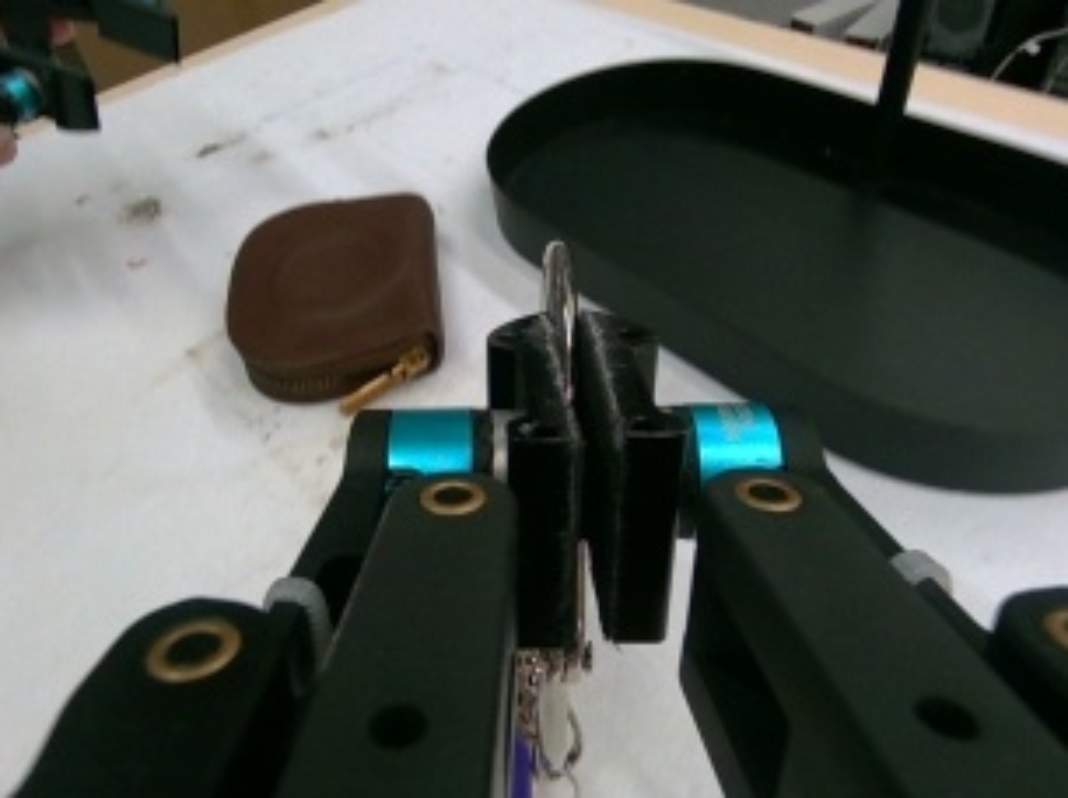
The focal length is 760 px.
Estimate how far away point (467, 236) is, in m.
0.361
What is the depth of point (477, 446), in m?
0.092
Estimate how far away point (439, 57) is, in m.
0.510
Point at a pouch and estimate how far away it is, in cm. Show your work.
Position in the image: (330, 299)
Opposite edges: (227, 314), (437, 297)
Apparent span = sqrt((437 - 227)^2 + (314 - 297)^2) = 211 px
Real span: about 8.4 cm
Distance = focal length * real span / apparent span = 760 * 8.4 / 211 = 30.3 cm
